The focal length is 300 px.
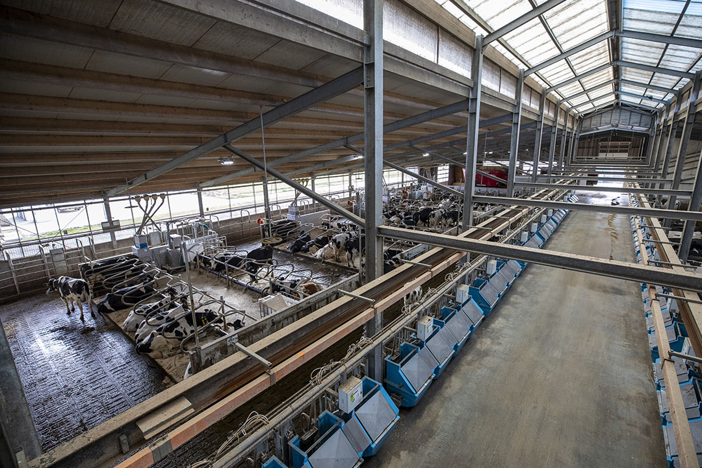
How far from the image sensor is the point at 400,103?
653cm

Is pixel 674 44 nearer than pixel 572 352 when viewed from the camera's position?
No

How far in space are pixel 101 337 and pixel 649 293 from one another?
36.3 ft

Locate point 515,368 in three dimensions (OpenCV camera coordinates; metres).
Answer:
(2.98, 2.45, 5.52)

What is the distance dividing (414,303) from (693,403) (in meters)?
3.94

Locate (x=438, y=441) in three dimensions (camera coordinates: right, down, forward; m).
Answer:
(1.20, 2.85, 4.18)

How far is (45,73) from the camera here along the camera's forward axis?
3.10 meters

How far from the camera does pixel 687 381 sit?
14.8ft

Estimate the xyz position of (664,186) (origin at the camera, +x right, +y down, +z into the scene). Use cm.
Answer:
(1454, -222, 1409)

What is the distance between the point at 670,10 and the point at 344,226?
35.7ft

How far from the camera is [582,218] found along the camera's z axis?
17266 mm

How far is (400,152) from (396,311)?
447 inches

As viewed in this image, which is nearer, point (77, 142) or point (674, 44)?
point (77, 142)

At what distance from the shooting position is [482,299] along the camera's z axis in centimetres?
705

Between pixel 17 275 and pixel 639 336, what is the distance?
54.2ft

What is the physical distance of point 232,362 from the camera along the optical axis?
262 cm

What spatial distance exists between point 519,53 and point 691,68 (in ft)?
17.8

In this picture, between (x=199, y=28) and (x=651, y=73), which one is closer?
(x=199, y=28)

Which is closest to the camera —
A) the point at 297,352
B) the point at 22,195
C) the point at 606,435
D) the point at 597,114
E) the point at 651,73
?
the point at 297,352

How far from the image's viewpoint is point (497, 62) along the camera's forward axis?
7.40 m

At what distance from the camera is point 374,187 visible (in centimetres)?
408

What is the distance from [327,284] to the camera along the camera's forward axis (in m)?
9.26

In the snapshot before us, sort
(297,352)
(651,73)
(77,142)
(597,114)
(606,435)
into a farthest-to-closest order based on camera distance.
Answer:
1. (597,114)
2. (651,73)
3. (77,142)
4. (606,435)
5. (297,352)
